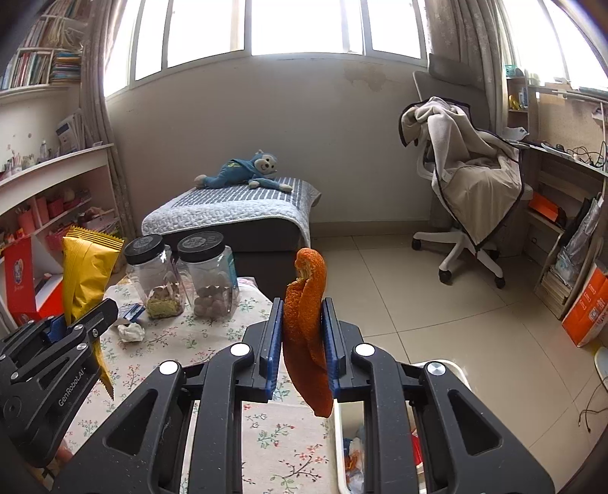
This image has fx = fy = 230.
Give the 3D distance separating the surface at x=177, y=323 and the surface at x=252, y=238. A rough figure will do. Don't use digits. Thirty-four centimetres
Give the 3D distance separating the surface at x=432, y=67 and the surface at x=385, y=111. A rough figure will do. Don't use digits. Forty centimetres
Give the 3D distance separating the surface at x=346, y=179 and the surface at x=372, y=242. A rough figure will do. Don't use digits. Thirty-eight centimetres
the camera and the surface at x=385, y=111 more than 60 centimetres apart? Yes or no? Yes
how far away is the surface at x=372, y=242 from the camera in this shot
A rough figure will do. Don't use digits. One hundred twenty-eight centimetres
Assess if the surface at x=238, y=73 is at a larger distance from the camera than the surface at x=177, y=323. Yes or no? Yes
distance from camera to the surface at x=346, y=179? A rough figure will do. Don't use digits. One hundred twenty-three centimetres
